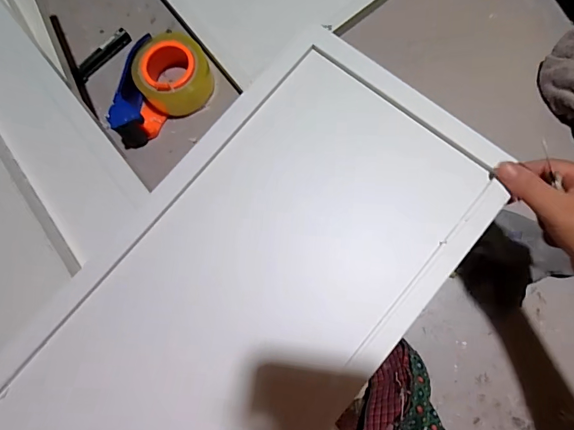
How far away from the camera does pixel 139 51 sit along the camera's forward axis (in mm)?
565

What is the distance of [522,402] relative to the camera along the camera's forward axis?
450 mm

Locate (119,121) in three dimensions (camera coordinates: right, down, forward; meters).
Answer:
(-0.214, -0.119, 0.529)

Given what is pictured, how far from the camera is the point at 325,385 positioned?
305 millimetres

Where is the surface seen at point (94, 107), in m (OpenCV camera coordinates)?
(-0.291, -0.162, 0.626)

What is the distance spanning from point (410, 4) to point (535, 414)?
0.585 m

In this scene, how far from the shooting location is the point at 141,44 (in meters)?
0.568

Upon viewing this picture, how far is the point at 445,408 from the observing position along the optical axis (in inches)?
18.09

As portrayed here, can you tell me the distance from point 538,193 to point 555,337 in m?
0.261

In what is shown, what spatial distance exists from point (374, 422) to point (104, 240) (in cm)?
33.0

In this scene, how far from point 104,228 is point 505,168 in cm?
36.6

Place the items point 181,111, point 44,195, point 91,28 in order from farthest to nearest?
point 91,28 → point 181,111 → point 44,195

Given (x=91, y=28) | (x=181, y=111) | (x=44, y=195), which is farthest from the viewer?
(x=91, y=28)

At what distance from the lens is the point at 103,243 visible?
37.1 cm

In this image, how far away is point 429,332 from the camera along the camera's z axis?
482 millimetres

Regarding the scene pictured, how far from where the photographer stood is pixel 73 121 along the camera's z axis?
1.418 ft

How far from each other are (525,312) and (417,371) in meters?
0.171

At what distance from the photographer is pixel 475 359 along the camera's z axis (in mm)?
468

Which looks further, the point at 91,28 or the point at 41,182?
the point at 91,28

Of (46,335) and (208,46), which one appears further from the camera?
(208,46)

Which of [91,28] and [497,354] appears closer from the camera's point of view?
[497,354]

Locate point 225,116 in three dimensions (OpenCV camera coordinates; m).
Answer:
(-0.055, -0.089, 0.367)

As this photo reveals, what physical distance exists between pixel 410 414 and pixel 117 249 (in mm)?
337
